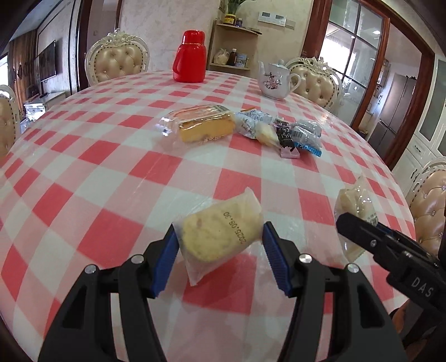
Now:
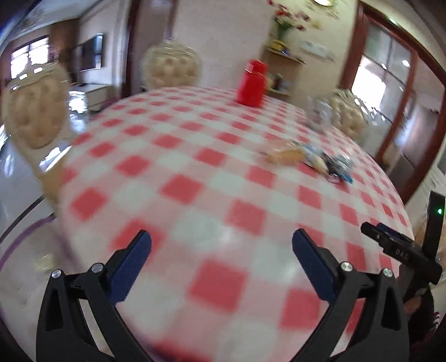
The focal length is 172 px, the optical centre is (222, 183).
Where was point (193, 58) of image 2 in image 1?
[138, 46]
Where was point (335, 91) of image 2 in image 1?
[299, 59]
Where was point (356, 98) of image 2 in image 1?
[323, 66]
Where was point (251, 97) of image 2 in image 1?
[190, 71]
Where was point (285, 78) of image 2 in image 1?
[240, 51]
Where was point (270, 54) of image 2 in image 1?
[222, 30]
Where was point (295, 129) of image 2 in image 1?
[241, 98]
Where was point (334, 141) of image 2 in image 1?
[297, 108]
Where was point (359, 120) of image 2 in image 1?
[328, 87]
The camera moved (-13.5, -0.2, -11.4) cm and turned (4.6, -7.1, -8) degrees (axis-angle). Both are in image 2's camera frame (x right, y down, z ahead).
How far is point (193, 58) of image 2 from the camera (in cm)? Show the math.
In image 1: (138, 46)
Lens distortion: too large to triangulate
Estimated depth ≈ 118.5 cm
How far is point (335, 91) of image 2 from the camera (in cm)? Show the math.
In image 1: (299, 59)
Lens distortion: too large to triangulate
Estimated depth ≈ 118.9 cm
